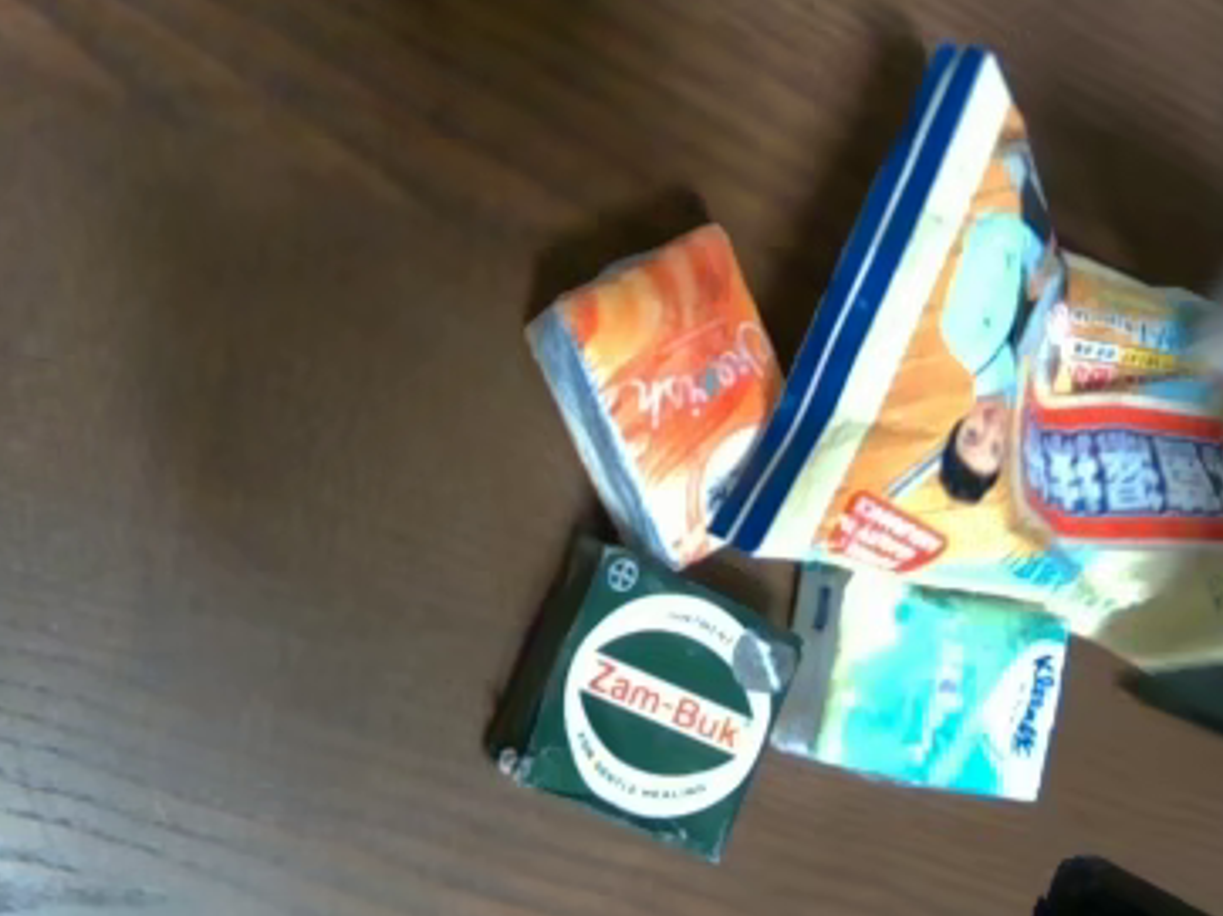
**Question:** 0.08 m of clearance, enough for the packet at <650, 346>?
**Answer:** Yes

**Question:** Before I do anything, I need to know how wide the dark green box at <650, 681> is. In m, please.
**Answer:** 0.065 m

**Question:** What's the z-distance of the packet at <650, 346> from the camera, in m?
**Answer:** 0.265 m

